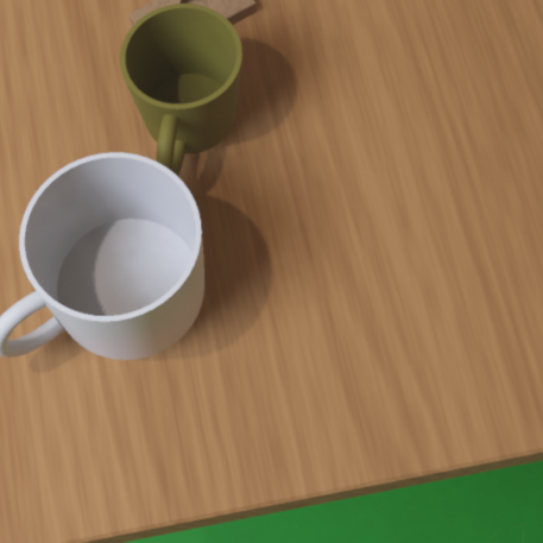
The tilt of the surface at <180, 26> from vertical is 5 deg.
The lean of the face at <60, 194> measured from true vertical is 2 deg.
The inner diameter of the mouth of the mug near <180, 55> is 6.4 cm.
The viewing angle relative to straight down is 21 deg.
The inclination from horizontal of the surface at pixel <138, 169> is 88 deg.
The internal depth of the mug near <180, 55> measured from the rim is 6.3 cm.
